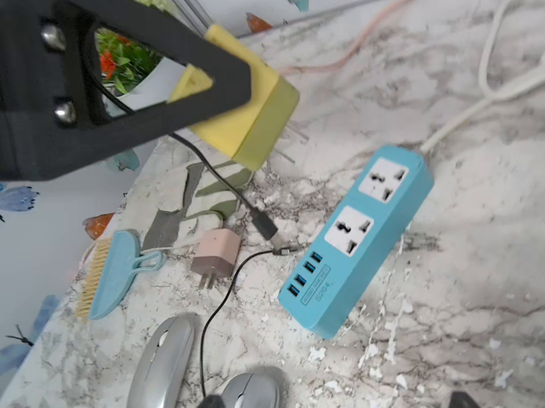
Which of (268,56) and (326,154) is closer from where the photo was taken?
(326,154)

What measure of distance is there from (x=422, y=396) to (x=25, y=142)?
0.234 meters

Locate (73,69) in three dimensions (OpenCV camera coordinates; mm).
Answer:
(-56, -36, 112)

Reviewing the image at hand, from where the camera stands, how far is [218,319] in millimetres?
355

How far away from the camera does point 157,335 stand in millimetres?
370

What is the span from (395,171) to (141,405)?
1.004ft

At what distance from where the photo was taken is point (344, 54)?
1.476 ft

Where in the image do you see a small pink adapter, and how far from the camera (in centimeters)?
(214, 254), 36.6 centimeters

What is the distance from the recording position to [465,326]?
20.8cm

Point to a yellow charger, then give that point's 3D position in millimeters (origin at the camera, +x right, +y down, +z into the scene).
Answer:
[254,120], at (-6, -33, 151)

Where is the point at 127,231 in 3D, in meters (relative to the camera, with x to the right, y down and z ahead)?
(-0.204, 0.039, 0.534)

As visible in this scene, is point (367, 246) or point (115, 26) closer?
point (115, 26)

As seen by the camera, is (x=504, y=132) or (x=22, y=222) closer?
(x=504, y=132)

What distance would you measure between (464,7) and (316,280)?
12.88 inches

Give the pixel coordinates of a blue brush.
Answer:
[112, 277]

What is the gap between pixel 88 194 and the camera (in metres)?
0.666

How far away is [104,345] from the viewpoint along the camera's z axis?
0.456 metres

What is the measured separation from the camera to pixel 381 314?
0.819ft

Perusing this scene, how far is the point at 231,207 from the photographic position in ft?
1.385

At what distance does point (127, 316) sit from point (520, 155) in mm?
460
